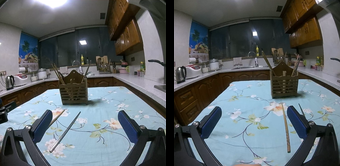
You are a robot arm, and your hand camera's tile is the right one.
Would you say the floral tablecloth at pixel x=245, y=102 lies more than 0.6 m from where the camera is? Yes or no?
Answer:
No.
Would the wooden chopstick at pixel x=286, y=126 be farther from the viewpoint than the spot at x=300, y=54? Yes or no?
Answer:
No.
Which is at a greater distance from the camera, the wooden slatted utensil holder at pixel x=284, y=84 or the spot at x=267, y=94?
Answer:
The spot at x=267, y=94.
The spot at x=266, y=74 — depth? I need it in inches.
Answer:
About 56.3 in.
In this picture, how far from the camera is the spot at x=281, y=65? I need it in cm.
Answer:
About 41.5 cm.
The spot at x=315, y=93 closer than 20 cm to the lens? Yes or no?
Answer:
No.
